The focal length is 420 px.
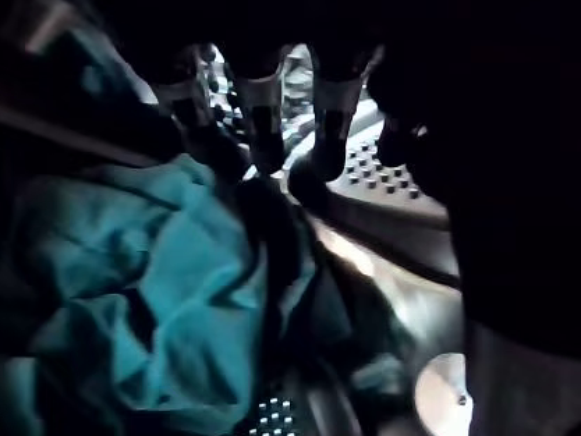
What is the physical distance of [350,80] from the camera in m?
0.122

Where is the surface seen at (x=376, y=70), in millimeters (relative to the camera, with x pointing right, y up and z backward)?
(12, 21, -61)

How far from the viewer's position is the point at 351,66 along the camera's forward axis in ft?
0.372

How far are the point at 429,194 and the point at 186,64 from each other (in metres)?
0.082

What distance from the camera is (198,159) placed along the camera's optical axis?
0.473 ft

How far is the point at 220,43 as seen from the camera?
0.070 meters

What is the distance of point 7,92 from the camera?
0.294 feet

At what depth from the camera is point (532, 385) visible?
6.6 cm

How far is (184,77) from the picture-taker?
0.130m

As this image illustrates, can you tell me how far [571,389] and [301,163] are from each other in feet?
0.404

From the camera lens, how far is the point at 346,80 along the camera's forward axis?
0.399 ft

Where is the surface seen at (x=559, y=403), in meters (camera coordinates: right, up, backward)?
(0.043, -0.030, -0.066)

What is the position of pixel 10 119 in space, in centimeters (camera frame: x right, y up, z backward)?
(-6.1, 2.2, -9.5)

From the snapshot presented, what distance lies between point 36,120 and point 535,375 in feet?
0.375

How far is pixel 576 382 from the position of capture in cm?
6.2
